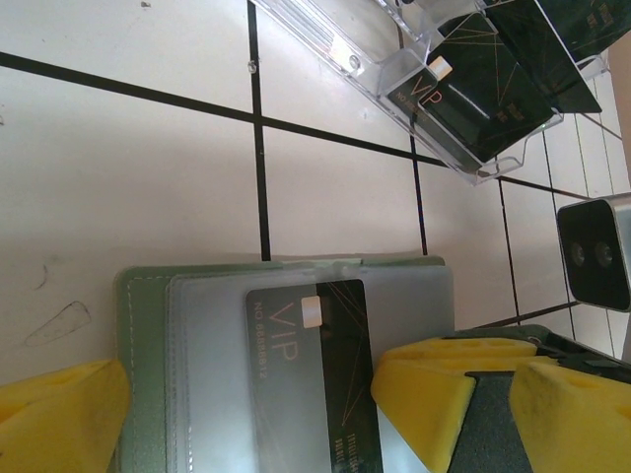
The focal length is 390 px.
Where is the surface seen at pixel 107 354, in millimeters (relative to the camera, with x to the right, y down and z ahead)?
(-57, 32, 108)

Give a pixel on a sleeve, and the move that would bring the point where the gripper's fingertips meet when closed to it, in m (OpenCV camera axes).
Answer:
(307, 374), offset (-0.004, 0.013, 0.043)

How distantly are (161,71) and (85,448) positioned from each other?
11.1 cm

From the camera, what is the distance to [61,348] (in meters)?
0.101

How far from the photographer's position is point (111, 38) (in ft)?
0.395

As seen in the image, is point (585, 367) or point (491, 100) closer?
point (585, 367)

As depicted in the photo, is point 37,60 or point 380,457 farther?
point 380,457

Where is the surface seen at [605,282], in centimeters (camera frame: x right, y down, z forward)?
(11.1, 1.7, 14.7)

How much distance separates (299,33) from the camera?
0.564 feet

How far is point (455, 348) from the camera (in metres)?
0.156

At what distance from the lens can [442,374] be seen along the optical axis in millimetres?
127

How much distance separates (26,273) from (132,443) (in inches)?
2.07

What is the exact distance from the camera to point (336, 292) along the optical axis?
0.490ft

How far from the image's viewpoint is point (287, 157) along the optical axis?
6.24 inches

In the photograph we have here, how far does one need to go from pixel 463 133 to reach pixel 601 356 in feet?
0.433

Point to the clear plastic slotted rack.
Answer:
(394, 69)

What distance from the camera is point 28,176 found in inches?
4.01

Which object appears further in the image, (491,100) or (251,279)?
(491,100)

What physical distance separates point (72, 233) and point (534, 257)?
303 millimetres
